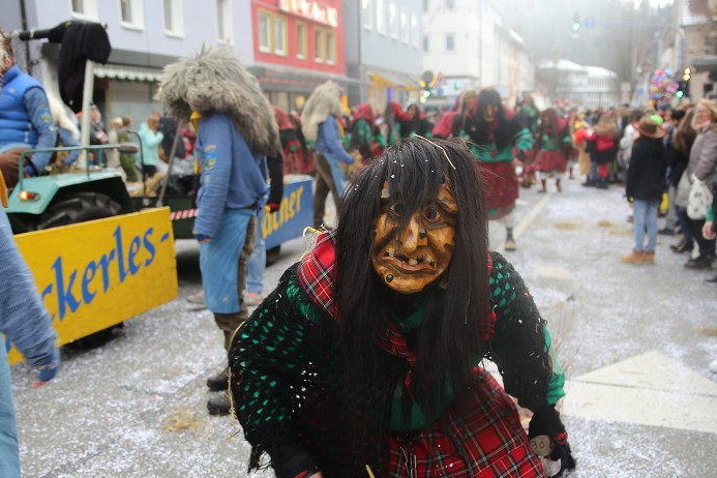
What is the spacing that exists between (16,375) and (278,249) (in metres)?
4.15

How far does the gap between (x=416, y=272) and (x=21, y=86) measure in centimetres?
412

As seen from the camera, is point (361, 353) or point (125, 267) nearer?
point (361, 353)

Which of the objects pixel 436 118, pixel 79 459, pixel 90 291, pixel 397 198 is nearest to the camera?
pixel 397 198

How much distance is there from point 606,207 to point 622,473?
33.8 feet

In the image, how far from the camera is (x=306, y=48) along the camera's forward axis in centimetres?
3045

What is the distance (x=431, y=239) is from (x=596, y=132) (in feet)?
51.3

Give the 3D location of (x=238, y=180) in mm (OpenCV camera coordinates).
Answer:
(-696, -335, 4103)

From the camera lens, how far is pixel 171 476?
3.23 meters

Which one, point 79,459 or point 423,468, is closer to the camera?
point 423,468

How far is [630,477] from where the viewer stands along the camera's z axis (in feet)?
10.8

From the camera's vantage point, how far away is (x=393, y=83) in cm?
3850

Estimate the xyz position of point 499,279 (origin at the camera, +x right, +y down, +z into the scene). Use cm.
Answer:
(37, 11, 191)

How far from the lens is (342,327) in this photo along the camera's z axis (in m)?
1.80

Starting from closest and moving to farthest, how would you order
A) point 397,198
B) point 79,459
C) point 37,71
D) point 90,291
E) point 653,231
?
point 397,198 → point 79,459 → point 90,291 → point 653,231 → point 37,71

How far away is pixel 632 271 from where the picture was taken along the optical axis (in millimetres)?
7739

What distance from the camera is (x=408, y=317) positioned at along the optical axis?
1.88m

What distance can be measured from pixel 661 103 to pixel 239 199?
67.9ft

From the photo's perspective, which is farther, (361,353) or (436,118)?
(436,118)

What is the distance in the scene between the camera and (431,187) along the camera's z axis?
5.77ft

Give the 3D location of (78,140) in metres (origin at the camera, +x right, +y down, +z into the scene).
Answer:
(-2.38, -0.84, 5.95)

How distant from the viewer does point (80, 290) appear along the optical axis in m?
4.66

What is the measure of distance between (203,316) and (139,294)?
815 mm
